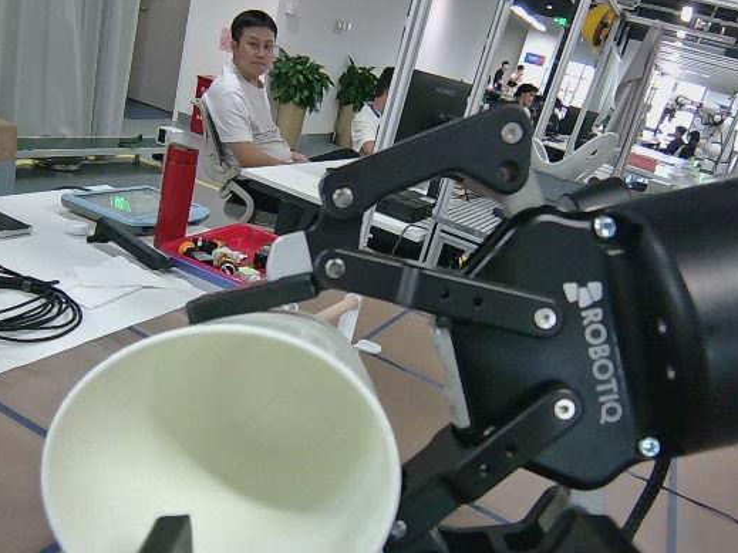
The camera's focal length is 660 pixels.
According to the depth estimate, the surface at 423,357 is 104.9 cm from the camera.
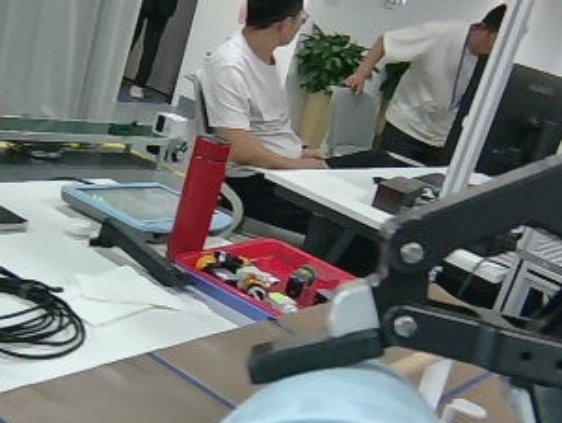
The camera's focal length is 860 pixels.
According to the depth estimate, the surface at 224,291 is 132.5 cm from the camera.
